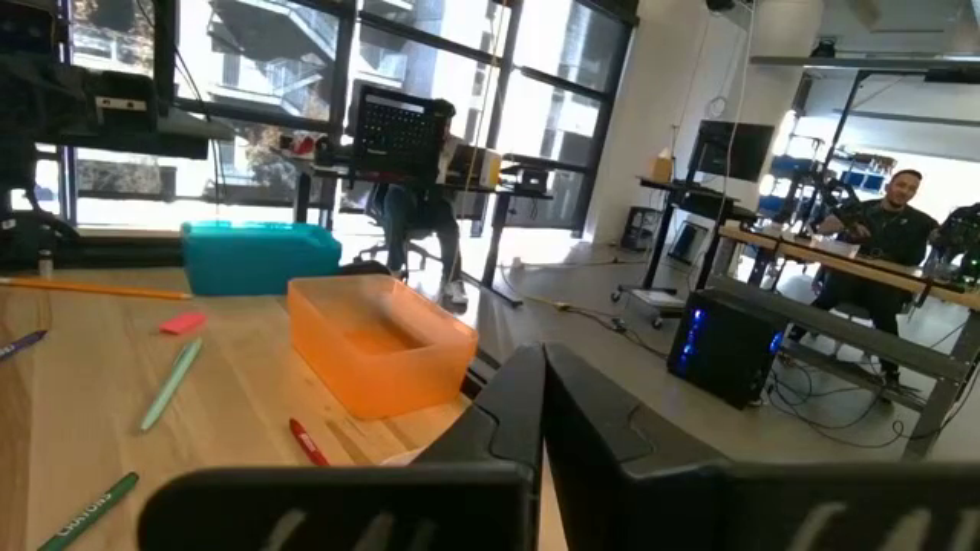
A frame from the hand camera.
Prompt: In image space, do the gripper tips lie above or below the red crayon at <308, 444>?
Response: above

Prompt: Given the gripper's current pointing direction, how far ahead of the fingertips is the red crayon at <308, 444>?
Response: 20.8 cm

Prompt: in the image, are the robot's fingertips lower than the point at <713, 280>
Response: yes

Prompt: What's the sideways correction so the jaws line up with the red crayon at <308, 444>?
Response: 15.6 cm left

